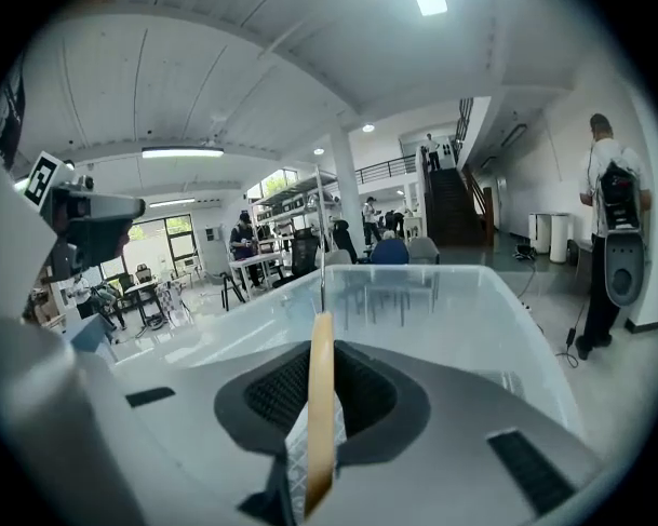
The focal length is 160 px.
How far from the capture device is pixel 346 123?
2.053 metres

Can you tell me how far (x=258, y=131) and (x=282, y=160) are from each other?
896 mm

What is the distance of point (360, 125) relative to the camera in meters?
2.080

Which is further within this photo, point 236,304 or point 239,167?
point 239,167

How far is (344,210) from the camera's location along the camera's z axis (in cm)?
250.7

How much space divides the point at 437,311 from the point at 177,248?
6.744m

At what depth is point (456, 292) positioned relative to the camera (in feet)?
1.037

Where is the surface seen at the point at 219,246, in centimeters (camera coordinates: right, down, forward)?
(-379.8, -56.7, 500.9)

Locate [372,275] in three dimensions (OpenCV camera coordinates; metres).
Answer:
(0.117, 0.035, 0.434)

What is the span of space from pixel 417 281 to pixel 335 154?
2649mm

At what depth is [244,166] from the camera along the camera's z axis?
10.567ft

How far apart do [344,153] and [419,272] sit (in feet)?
8.440

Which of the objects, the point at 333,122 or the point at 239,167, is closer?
the point at 333,122

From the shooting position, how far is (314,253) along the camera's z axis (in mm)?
2239

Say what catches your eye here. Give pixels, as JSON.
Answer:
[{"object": "wooden clothes hanger", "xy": [321, 412]}, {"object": "clear container", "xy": [466, 302]}]

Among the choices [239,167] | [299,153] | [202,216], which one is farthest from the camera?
[202,216]

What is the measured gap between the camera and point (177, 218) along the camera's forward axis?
4227 millimetres

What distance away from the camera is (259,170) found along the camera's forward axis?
136.61 inches
